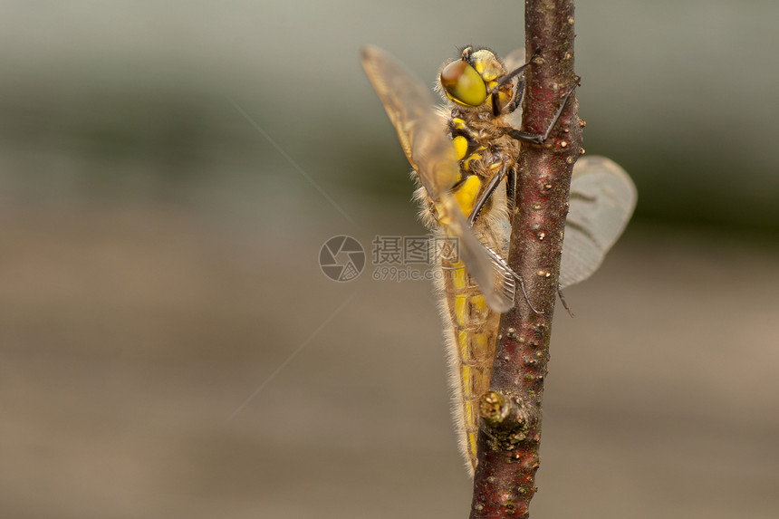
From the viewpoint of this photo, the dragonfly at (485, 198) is 0.10m away.
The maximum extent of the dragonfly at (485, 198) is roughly 0.04m.
